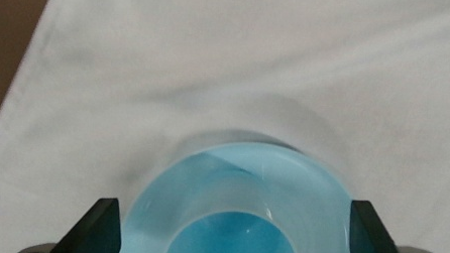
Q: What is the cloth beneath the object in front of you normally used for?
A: Covering a surface
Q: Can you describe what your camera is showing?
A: A round, translucent light blue object, possibly a cup or bowl, sits on a wrinkled white cloth, with dark gripper fingers at the bottom edge and a brown area in the top left corner.
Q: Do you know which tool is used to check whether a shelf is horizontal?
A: A spirit level
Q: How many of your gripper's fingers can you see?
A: Two
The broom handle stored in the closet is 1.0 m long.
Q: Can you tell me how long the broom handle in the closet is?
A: 1.0 m
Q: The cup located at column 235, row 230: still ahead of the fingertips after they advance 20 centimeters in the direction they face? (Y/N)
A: N.
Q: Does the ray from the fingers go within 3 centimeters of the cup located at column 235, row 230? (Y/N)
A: N.
